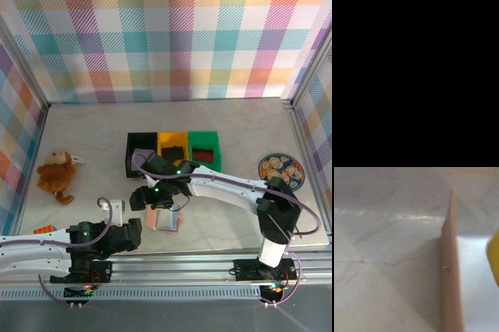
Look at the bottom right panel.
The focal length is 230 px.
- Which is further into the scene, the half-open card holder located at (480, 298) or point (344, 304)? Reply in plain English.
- It would be the half-open card holder located at (480, 298).
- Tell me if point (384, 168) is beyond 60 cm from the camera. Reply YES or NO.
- NO
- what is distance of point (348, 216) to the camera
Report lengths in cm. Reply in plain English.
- Its depth is about 20.7 cm.
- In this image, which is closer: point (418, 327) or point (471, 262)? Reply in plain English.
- Point (418, 327) is in front.
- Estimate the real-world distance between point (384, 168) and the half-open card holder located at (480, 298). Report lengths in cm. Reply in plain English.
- 16.0 cm
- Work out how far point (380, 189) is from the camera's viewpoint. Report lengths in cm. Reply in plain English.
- Approximately 23.2 cm.
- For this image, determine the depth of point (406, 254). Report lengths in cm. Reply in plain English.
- Point (406, 254) sits about 21.8 cm away.
